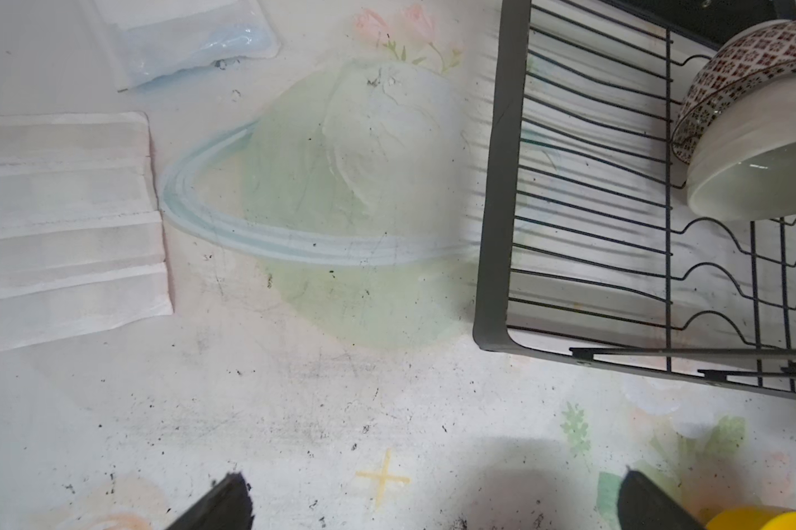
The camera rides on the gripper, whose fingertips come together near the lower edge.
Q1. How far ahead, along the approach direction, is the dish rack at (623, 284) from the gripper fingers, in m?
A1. Still 0.203 meters.

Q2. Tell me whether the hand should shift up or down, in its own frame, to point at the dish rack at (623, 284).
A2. The gripper should go down.

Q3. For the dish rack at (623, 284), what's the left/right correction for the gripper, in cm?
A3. Probably 15.2 centimeters right.

